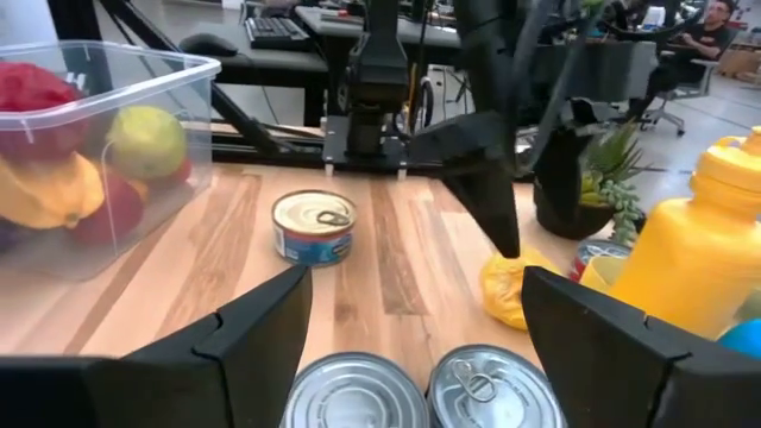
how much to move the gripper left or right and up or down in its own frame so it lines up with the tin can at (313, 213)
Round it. left: 8 cm and down: 8 cm
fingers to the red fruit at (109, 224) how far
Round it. roughly 34 cm
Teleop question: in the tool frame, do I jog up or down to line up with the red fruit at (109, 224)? down
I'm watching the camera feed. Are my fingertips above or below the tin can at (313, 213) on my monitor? below
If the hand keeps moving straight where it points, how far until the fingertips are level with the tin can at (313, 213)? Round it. roughly 27 cm
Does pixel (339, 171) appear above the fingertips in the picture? yes
